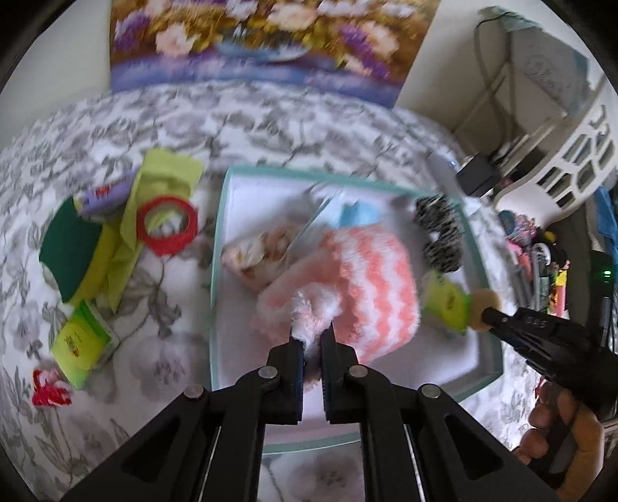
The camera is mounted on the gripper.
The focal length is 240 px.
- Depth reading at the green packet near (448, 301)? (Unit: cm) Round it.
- 20 centimetres.
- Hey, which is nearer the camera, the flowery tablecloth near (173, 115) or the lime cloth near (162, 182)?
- The lime cloth.
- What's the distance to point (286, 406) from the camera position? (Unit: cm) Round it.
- 7 centimetres.
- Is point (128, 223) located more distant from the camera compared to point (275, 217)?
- No.
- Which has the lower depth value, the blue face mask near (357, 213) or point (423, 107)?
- The blue face mask near (357, 213).
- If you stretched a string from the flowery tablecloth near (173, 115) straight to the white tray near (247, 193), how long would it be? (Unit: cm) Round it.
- 20 centimetres.
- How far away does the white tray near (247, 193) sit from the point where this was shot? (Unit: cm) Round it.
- 22 centimetres.
